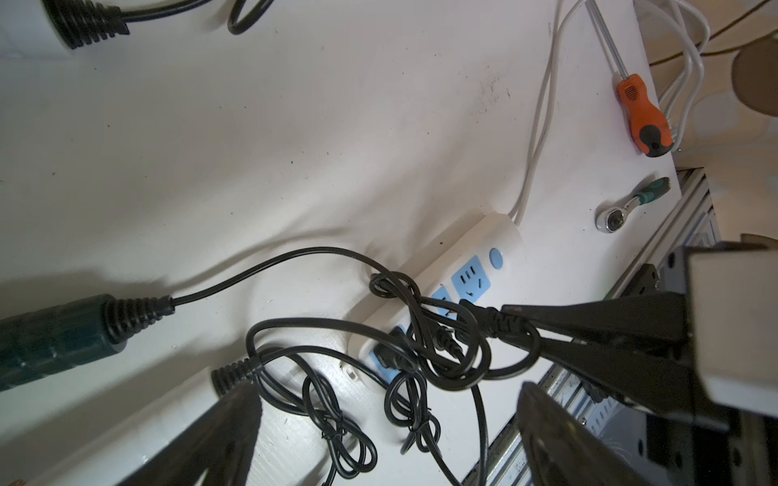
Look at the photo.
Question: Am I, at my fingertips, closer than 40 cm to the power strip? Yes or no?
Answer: yes

